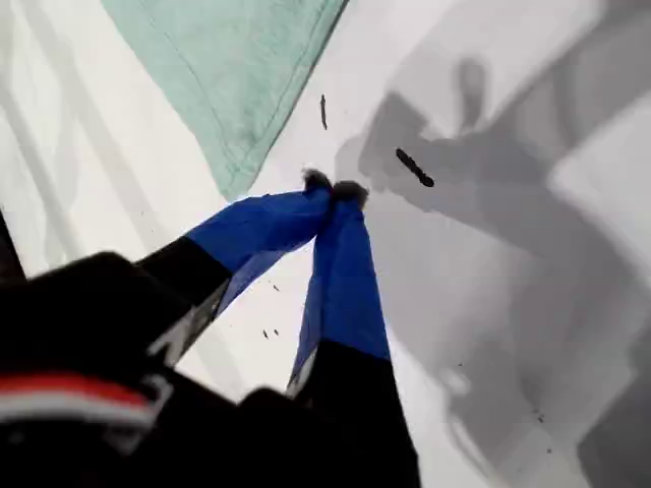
I'd like the distance from the camera to point (642, 431).
a: 54 mm
b: 112 mm
b: 112 mm
distance point (576, 72) and point (536, 56)
a: 9 mm
b: 19 mm
a: 9 mm
Depth to point (648, 149), please.
a: 45 mm
b: 91 mm
b: 91 mm
Would you say point (536, 56) lies more than 40 mm from where the camera is?
a: Yes
b: No
a: Yes
Determine whether point (581, 127) is located at a distance greater than 60 mm from the camera.
a: Yes
b: No
a: Yes
Give me the range from the camera to point (646, 223).
a: 62 mm
b: 96 mm
b: 96 mm
